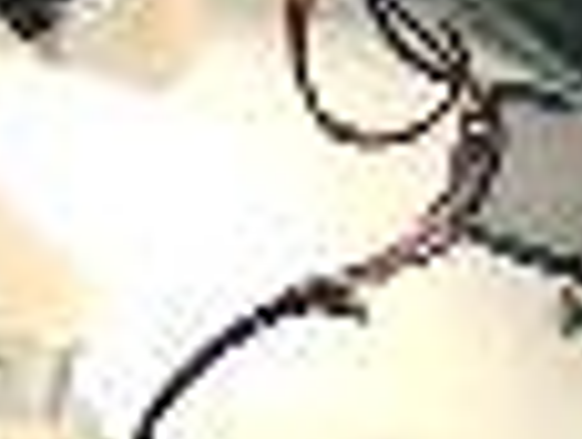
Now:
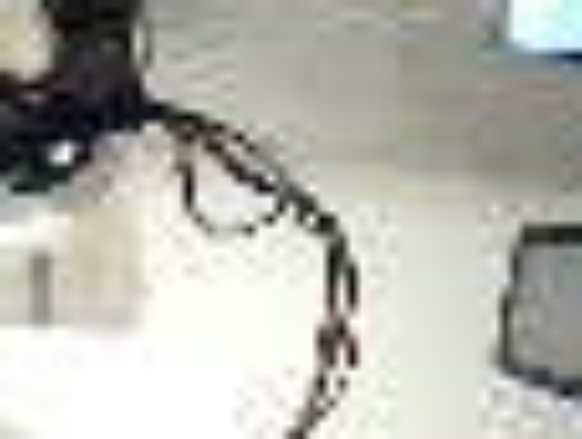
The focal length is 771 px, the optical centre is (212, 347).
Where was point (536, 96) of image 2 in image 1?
out of view
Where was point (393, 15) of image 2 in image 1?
out of view
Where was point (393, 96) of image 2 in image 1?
out of view
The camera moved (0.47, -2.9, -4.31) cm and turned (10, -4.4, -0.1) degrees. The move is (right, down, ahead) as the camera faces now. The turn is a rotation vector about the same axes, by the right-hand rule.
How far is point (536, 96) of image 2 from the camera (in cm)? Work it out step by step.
Match in image 1: out of view, so can't triangulate
Depth: about 226.5 cm
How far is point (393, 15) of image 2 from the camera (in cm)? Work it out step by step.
Match in image 1: out of view, so can't triangulate
Depth: about 226.2 cm
